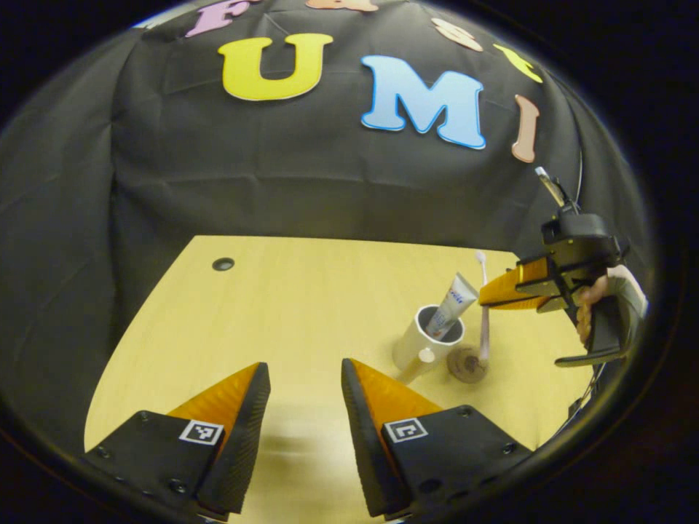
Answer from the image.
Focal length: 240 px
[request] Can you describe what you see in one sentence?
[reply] My open gripper faces a pale table with a white cup holding a tube, a toothbrush beside it, another hand-held gripper on the right, and colourful letters on a black cloth backdrop.
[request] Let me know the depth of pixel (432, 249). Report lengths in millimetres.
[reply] 760 mm
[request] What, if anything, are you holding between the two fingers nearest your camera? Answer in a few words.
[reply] Nothing, they are empty
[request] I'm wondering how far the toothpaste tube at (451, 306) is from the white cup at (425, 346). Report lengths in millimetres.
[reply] 72 mm
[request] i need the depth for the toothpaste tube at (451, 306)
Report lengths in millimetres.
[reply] 301 mm
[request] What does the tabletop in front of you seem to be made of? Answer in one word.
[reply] Wood
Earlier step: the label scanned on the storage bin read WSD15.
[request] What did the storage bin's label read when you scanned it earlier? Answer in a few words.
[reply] It read WSD15
